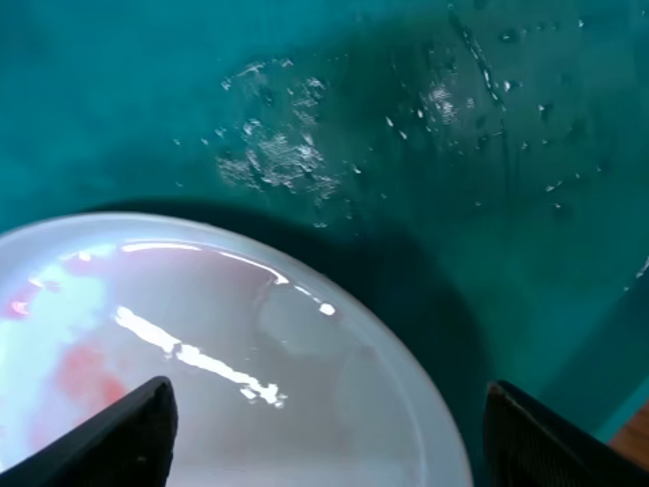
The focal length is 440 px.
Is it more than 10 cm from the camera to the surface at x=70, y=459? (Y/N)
N
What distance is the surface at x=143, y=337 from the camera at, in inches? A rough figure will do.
6 in
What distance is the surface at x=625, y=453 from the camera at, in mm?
141 mm
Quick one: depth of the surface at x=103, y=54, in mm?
128 mm
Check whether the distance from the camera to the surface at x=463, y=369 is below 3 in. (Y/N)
N
